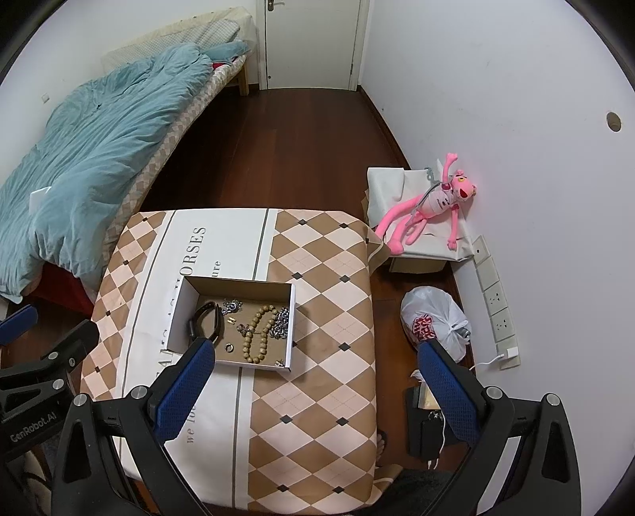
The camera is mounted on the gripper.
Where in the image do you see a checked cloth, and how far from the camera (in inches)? [318, 298], 16 inches
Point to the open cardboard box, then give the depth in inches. [181, 306], 13 inches
